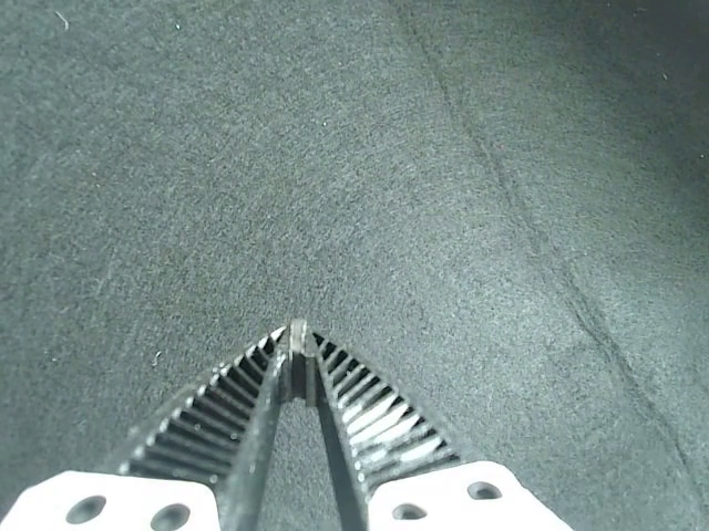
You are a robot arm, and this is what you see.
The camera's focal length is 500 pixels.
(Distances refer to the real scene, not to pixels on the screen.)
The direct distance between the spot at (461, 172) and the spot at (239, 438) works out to 16.2 cm.
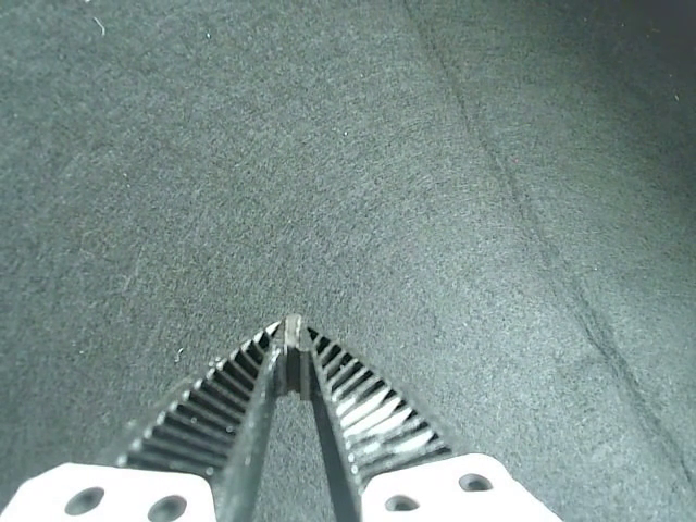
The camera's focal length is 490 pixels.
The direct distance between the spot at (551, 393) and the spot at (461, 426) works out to 4.1 cm.
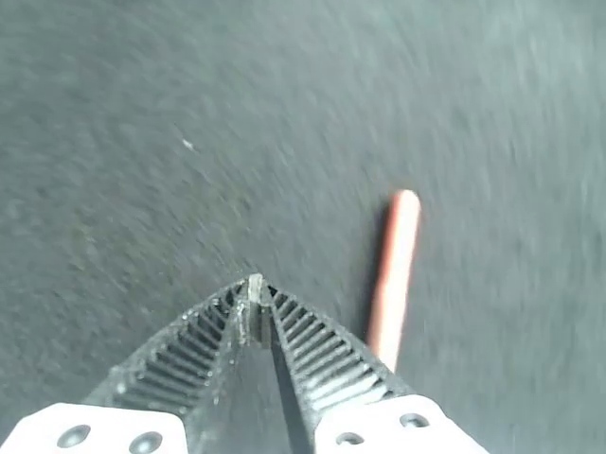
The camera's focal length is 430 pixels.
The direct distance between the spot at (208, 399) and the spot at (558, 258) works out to 11.3 cm.
